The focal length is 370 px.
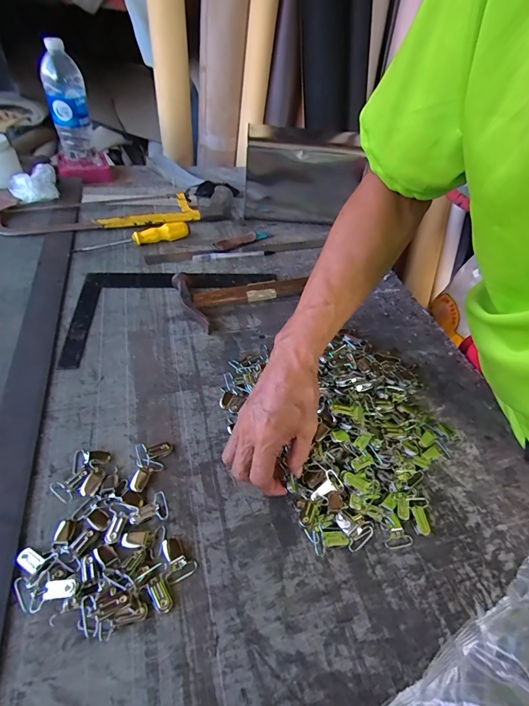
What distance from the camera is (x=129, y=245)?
66.7 cm

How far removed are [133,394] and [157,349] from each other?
0.08m

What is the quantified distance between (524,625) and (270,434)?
0.26 metres

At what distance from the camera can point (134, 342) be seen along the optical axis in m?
0.51

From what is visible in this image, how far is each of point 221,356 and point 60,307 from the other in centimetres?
25.5

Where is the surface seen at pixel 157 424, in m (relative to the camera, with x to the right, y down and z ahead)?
(-0.122, 0.082, 0.418)

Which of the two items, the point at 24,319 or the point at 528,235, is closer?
the point at 528,235

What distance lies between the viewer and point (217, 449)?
1.319 ft

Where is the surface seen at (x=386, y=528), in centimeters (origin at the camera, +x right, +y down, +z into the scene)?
(11.7, 16.9, 35.2)

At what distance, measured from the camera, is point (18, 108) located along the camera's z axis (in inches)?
54.79

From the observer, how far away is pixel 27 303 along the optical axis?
0.54 m

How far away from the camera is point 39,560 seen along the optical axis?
304mm

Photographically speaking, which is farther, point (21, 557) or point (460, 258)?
point (460, 258)

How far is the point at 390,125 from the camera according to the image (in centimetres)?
32.7

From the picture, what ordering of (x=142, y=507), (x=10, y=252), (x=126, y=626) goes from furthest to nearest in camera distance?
(x=10, y=252) → (x=142, y=507) → (x=126, y=626)

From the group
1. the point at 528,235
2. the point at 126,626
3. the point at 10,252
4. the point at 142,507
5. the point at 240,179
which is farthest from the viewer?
the point at 240,179

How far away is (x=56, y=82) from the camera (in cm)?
77.7

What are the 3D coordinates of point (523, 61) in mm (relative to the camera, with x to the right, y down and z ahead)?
(151, -169, 213)

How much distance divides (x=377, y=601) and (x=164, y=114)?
1.57 meters

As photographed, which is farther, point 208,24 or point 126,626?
point 208,24

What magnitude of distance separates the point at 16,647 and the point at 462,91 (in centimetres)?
52.9

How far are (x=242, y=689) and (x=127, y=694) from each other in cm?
8.1

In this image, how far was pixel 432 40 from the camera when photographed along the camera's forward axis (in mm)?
275
